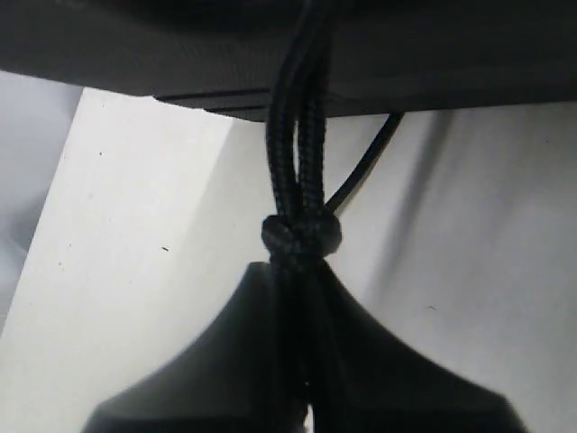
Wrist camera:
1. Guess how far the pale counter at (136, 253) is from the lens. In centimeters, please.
32 centimeters
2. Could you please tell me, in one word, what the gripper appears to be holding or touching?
Cord
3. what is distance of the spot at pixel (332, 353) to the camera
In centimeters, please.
7 centimeters
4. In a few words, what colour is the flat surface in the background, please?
White or pale grey
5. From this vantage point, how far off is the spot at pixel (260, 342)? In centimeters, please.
8 centimeters
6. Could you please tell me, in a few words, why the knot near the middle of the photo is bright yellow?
The knot is black, not yellow.
